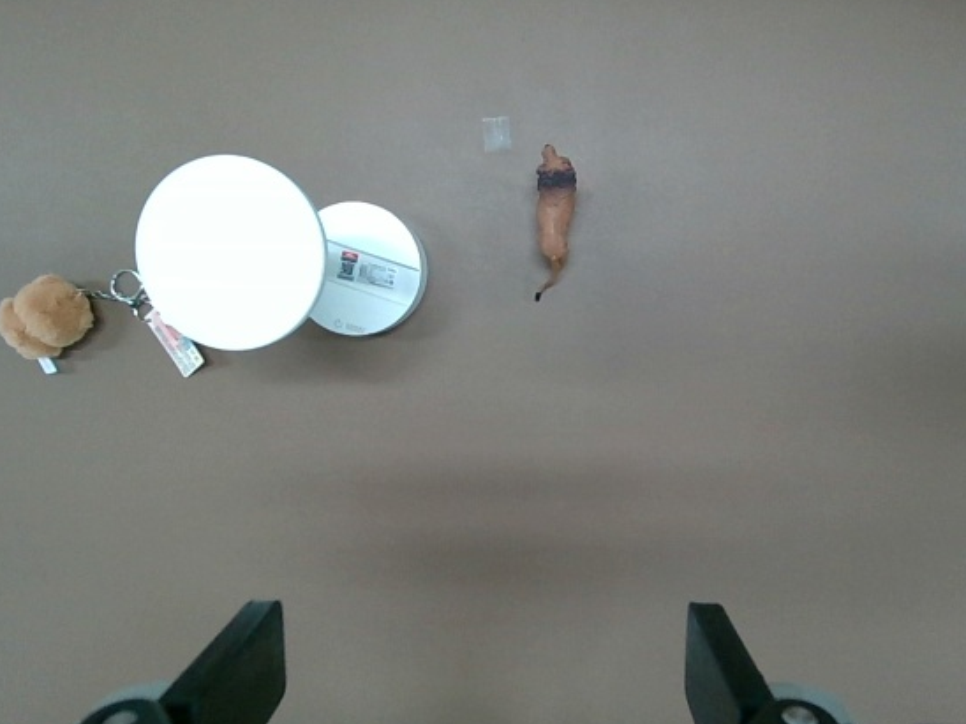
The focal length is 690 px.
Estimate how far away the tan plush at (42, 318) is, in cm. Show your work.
Real span ≈ 7.3 cm
Endpoints: (9, 343), (78, 291)
Span in the image = √((78 − 9)² + (343 − 291)²) = 86 px
Depth = focal length × real span / span in the image = 690 × 7.3 / 86 = 58.6 cm
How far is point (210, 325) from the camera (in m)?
0.414
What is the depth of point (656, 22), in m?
0.608
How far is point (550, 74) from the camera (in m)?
0.613
